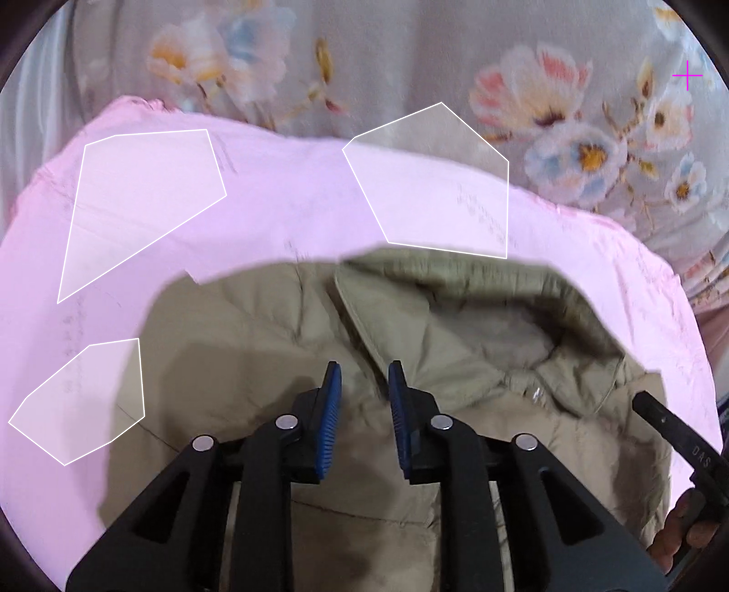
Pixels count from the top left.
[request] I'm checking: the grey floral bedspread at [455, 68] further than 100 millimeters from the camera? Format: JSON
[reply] {"result": true}
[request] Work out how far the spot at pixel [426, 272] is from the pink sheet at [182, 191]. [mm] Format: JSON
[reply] {"result_mm": 238}
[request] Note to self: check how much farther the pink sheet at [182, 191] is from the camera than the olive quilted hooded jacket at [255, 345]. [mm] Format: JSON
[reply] {"result_mm": 84}
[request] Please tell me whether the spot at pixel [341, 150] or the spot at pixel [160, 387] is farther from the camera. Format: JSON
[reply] {"result": "spot at pixel [341, 150]"}
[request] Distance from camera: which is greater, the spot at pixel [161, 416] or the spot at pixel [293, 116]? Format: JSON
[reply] {"result": "spot at pixel [293, 116]"}
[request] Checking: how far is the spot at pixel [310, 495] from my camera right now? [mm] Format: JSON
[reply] {"result_mm": 100}
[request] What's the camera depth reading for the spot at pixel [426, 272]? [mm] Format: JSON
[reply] {"result_mm": 159}
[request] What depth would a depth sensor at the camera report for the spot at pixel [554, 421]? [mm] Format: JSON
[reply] {"result_mm": 144}
